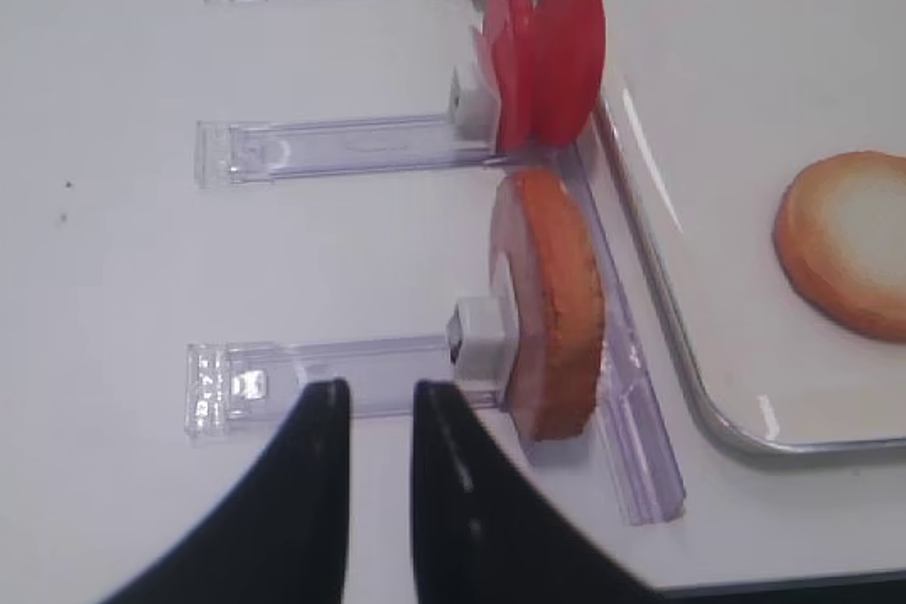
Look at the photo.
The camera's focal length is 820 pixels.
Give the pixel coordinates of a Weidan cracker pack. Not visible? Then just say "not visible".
not visible
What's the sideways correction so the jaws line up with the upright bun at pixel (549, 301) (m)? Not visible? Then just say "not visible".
0.054m to the right
